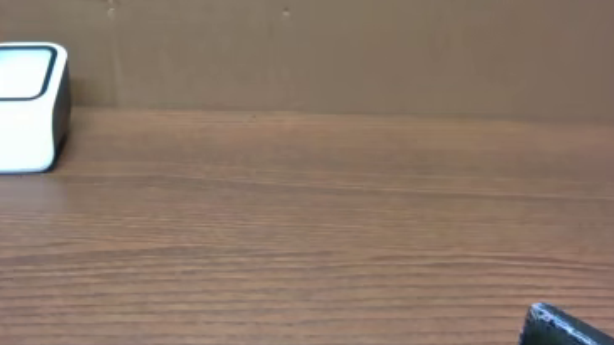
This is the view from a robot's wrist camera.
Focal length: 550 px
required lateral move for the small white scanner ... left
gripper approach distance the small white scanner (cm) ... 37.7
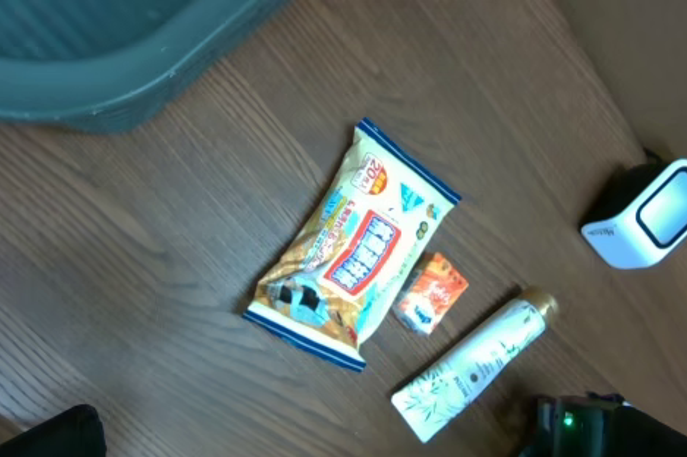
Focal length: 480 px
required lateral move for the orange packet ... right
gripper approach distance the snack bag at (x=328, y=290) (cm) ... 33.4
